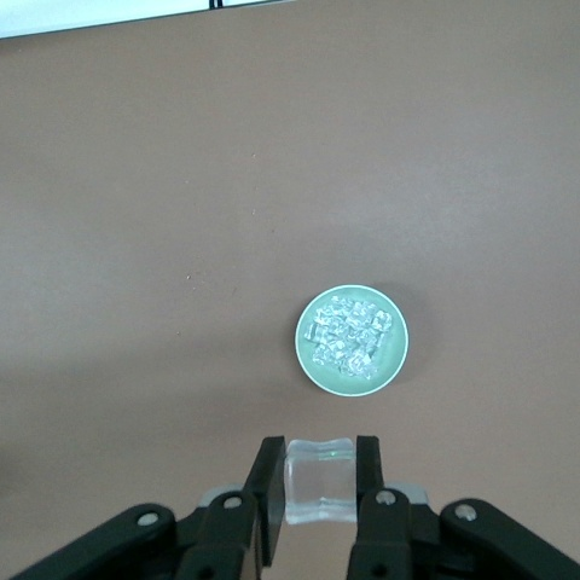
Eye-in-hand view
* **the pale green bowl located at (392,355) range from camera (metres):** 0.580
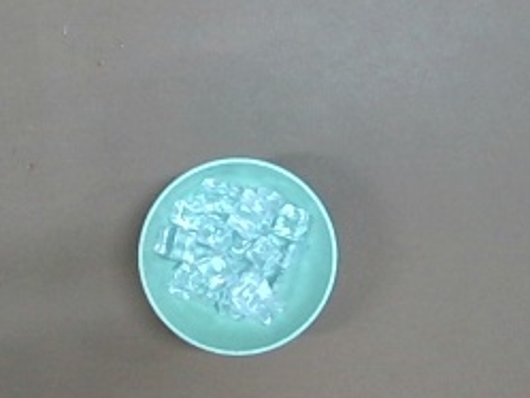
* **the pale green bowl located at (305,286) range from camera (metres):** 0.581
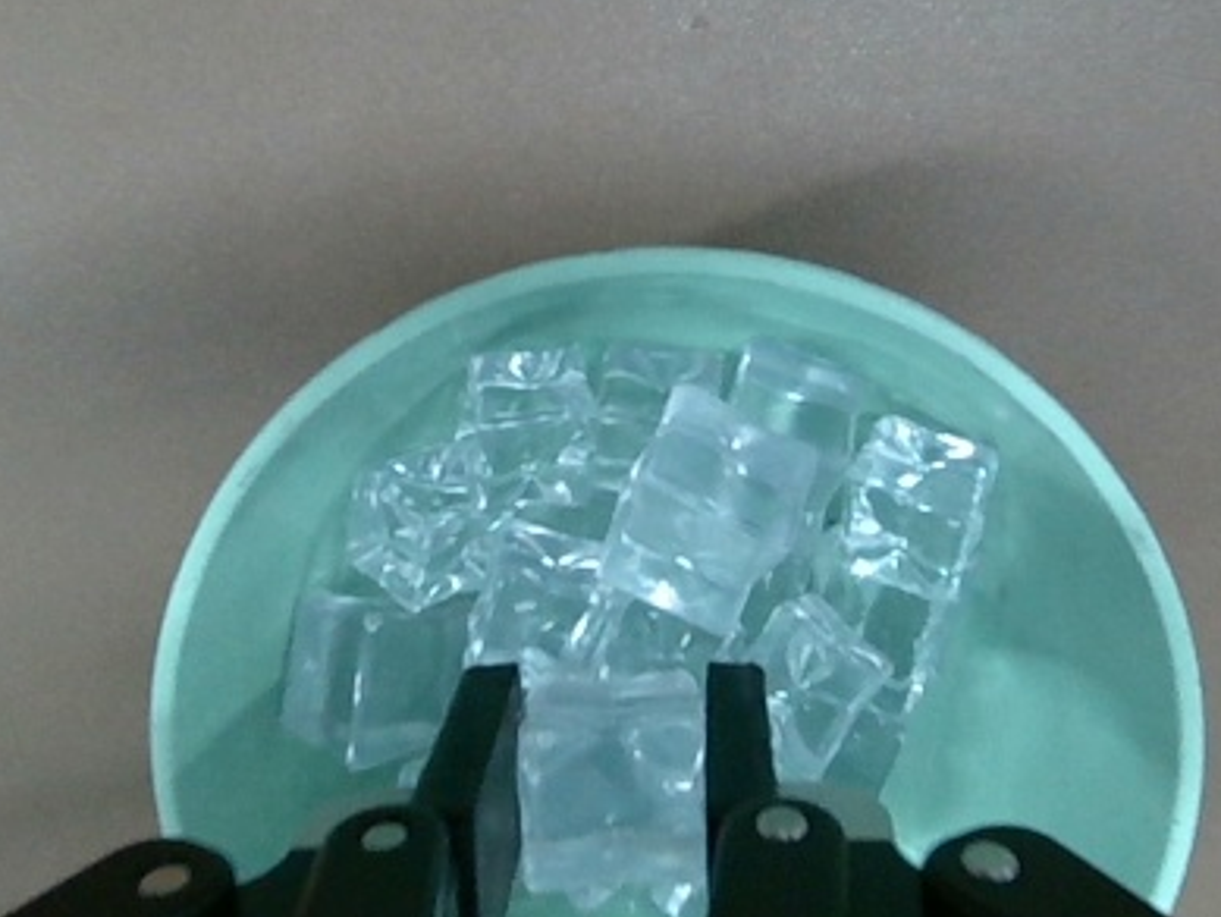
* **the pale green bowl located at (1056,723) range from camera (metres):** 0.174
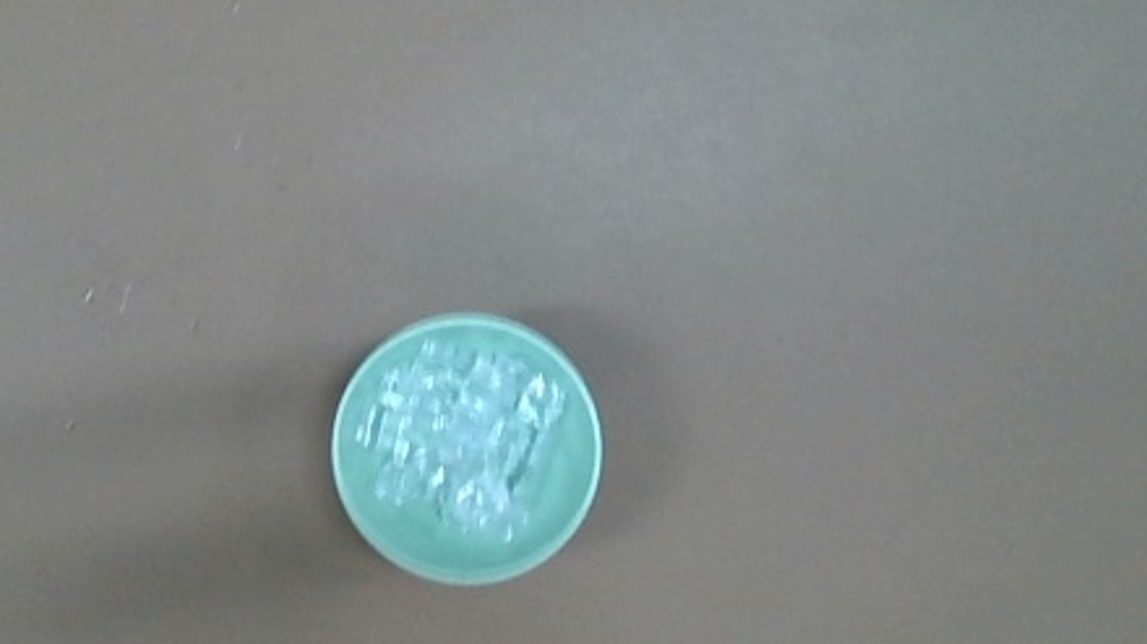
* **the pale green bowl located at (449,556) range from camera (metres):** 0.531
